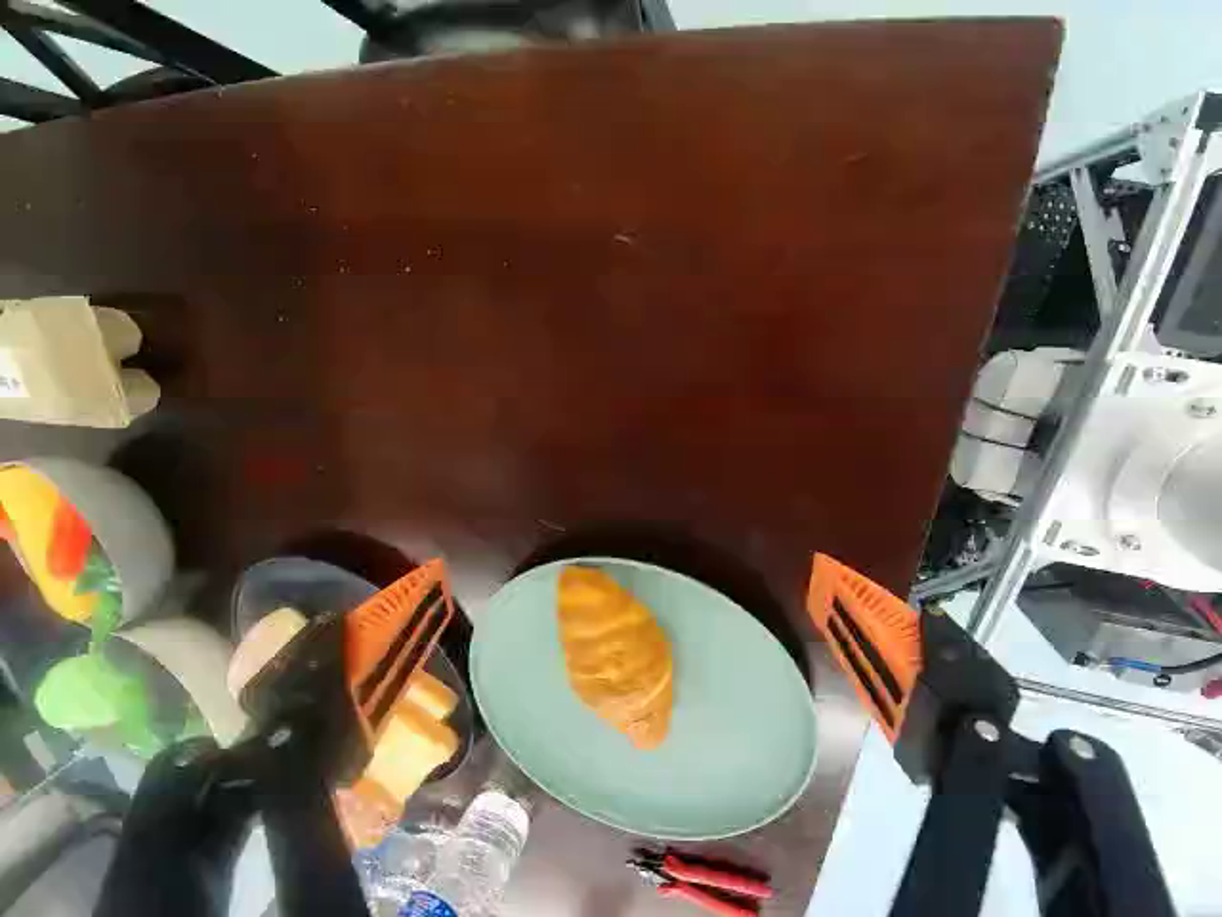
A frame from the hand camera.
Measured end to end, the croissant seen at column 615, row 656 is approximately 9.6 centimetres.
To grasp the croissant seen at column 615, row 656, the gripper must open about 6.7 centimetres.
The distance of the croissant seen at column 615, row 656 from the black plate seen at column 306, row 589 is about 28.7 centimetres.
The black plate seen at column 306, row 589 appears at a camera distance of 38.4 centimetres.
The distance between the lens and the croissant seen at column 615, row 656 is 27.4 centimetres.
